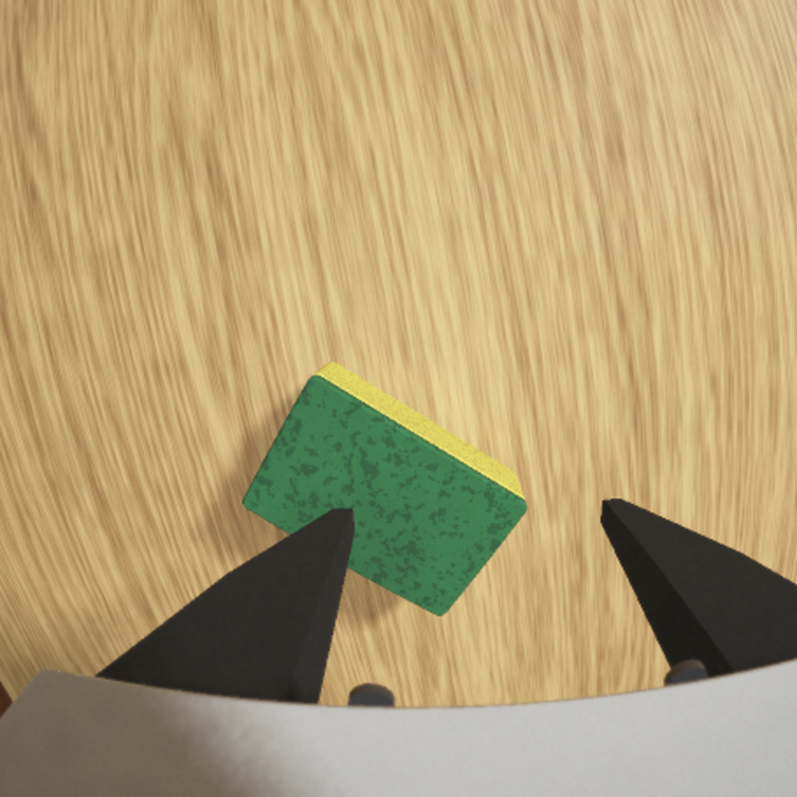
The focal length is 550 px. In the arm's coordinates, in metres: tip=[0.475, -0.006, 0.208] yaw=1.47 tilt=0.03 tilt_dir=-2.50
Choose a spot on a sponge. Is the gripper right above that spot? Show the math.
Sponge: pixel (392, 487)
Where the gripper would land: (461, 395)
Error right in the image ~ -0.028 m
Error up in the image ~ -0.027 m
Image right, in the arm's axes = (cos(yaw), sin(yaw)) = (cos(1.47), sin(1.47)) = (0.101, 0.995)
Image up, in the arm's axes = (-sin(yaw), cos(yaw)) = (-0.995, 0.101)
Move = error right * image right + error up * image up = -0.028 * (0.101, 0.995) + (-0.027) * (-0.995, 0.101) = (0.024, -0.031) m
Target = tip + move = (0.475, -0.006) + (0.024, -0.031) = (0.499, -0.037) m
Length of the move = sqrt(0.024**2 + (-0.031)**2) = 0.039 m
Lined up (within 0.02 m)? 0.039 >= 0.02, so no
